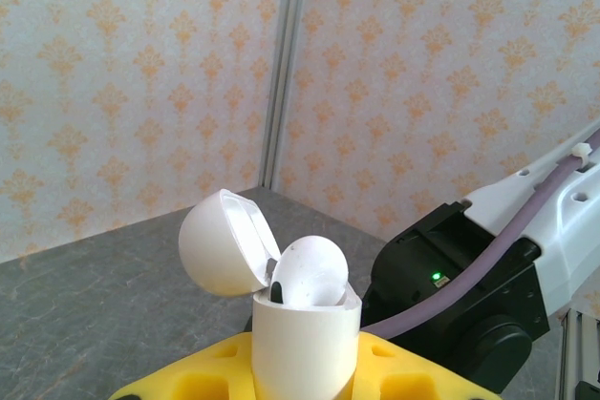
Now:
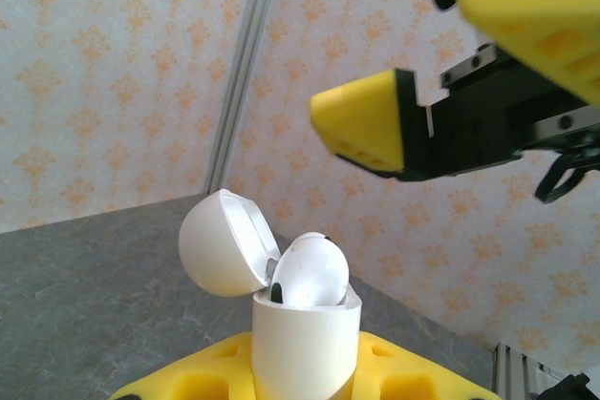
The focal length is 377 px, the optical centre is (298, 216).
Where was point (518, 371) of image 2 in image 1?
[591, 337]
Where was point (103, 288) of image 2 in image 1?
[180, 275]
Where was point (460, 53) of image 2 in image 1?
[500, 15]
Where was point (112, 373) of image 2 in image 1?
[195, 344]
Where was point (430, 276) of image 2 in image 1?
hidden
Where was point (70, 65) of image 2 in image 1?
[133, 83]
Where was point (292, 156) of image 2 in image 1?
[339, 141]
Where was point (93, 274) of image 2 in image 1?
[170, 264]
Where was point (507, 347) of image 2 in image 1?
[579, 312]
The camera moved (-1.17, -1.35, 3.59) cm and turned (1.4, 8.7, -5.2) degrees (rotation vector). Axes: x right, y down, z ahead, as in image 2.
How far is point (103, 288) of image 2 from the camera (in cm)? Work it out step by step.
In image 1: (180, 275)
Lens distortion: small
Without the rotation = (180, 275) rotated by (-1.4, -8.7, 5.2) degrees = (107, 274)
Disparity in y = 274 − 288 = -14 px
Pixels from centre = 274 − 216 = 58 px
Depth = (focal length × move down − pixels from centre × move ahead) ÷ disparity = (377 × (-1.35) − 58 × 3.59) ÷ (-14) = (-508.95 − 208.22) ÷ (-14) = -717.17 ÷ (-14) = 51.2 cm
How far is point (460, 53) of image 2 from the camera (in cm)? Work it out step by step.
In image 1: (500, 15)
Lens distortion: small
Without the rotation = (500, 15) rotated by (-1.4, -8.7, 5.2) degrees = (445, 55)
Disparity in x = 445 − 460 = -15 px
Pixels from centre = 445 − 298 = 147 px
Depth = (focal length × move right − pixels from centre × move ahead) ÷ disparity = (377 × (-1.17) − 147 × 3.59) ÷ (-15) = (-441.09 − 527.73) ÷ (-15) = -968.82 ÷ (-15) = 64.6 cm
